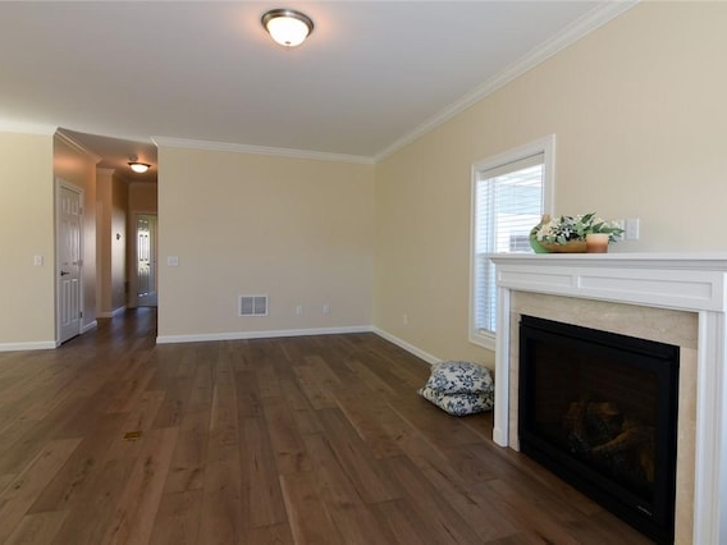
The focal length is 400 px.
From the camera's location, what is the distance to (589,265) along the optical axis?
193cm

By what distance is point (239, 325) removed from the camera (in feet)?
18.9

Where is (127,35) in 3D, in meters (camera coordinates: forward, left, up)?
(2.77, 1.63, 1.64)

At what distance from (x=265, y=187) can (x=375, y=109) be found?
7.67 feet

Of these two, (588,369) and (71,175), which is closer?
(588,369)

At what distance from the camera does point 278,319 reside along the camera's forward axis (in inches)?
233

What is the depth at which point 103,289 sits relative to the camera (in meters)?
7.53

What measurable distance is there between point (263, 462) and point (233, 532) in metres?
0.60

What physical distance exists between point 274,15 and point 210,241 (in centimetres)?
366

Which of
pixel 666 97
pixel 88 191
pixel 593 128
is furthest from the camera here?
pixel 88 191

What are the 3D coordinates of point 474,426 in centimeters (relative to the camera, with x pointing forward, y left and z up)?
(286, -81, -112)

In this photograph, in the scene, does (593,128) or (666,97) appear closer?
(666,97)

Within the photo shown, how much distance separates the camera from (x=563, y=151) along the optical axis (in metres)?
2.68

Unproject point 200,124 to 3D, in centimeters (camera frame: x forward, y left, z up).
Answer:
(467, 190, 173)

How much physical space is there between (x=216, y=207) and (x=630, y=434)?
5269 millimetres

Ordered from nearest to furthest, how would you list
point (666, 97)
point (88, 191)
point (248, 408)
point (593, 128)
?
point (666, 97) → point (593, 128) → point (248, 408) → point (88, 191)

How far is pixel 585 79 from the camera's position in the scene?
2.52 metres

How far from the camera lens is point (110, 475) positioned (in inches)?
87.6

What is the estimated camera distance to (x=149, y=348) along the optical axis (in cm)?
513

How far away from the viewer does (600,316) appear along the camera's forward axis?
192cm

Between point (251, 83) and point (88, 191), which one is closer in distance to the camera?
point (251, 83)

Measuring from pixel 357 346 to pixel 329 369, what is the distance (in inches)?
43.3

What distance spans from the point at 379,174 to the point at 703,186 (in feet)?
15.0
